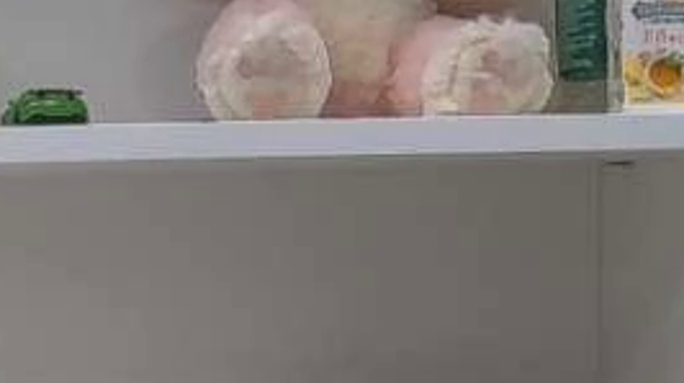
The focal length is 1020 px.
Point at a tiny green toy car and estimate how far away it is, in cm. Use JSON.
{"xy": [42, 104], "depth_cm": 53.2}
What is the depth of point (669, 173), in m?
0.61
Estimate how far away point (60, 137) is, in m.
0.49
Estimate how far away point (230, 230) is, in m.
0.73
